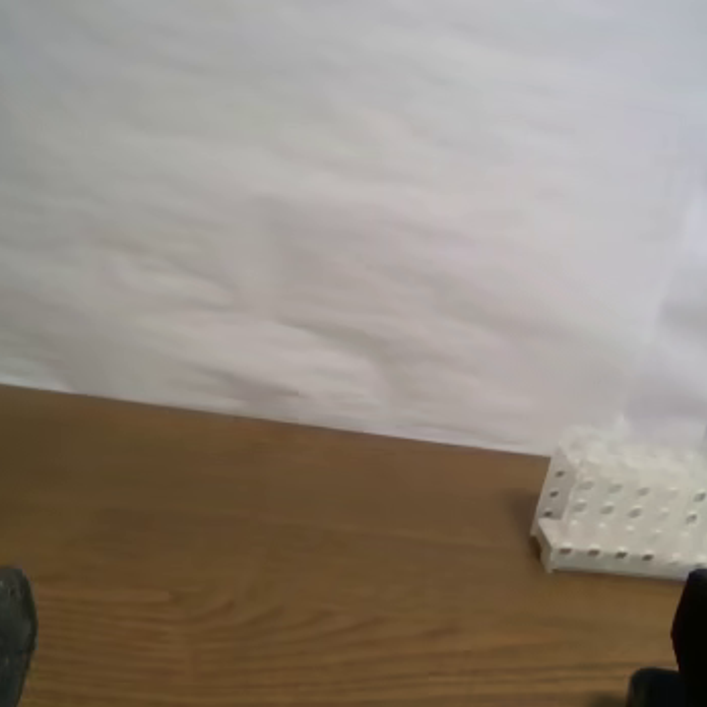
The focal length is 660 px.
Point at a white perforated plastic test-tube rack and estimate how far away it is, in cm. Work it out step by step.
Position in the image: (651, 510)
Endpoints: (664, 574), (674, 449)
Size in the image = √((674 - 664)² + (574 - 449)²) = 125 px
Real size ≈ 9.8 cm
Distance from the camera = focal length · real size / size in the image = 660 · 9.8 / 125 = 51.7 cm
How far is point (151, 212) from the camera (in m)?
0.589
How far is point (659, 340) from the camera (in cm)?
63.2
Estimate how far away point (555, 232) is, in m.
0.591
